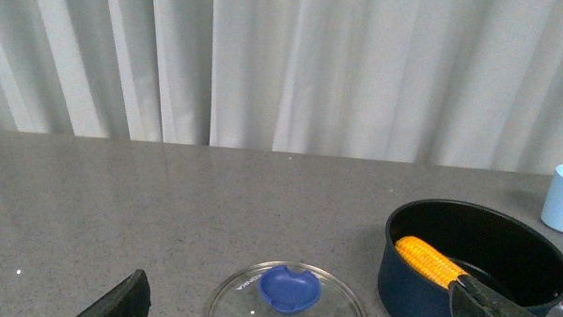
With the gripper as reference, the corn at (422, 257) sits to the right.
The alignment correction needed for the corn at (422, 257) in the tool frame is 16.4 cm to the right and 17.7 cm down.
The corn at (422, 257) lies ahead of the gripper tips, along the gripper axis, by 24.2 cm.
